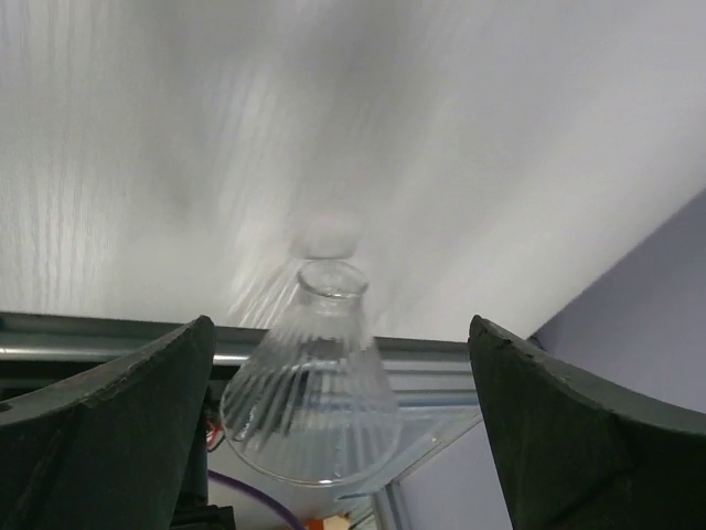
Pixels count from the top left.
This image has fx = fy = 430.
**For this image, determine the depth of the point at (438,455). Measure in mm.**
488 mm.

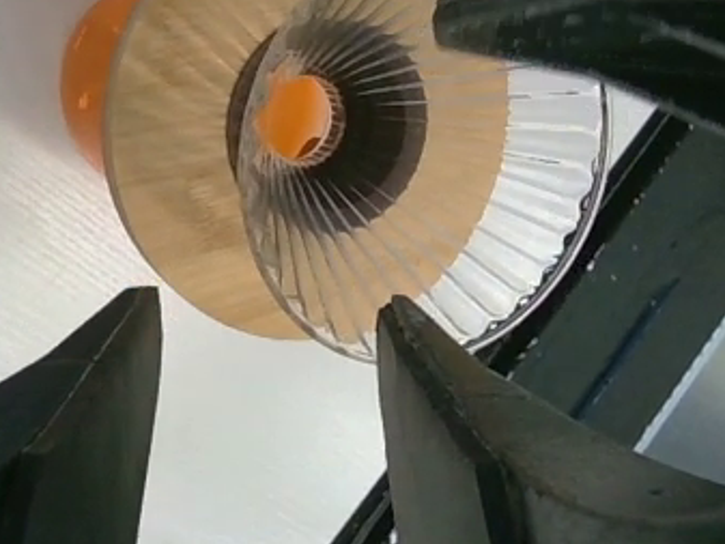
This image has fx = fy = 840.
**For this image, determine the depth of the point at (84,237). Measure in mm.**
336 mm.

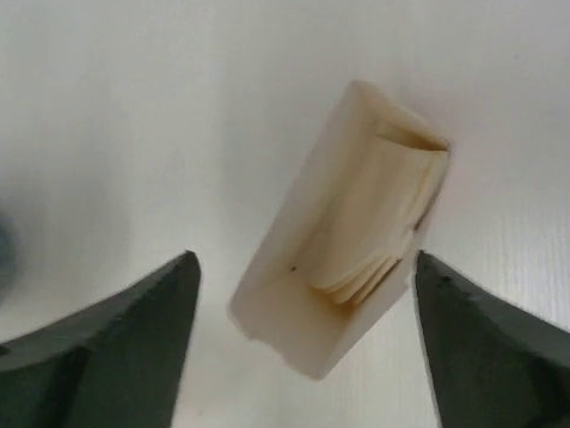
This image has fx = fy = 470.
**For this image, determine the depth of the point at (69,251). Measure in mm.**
422 mm.

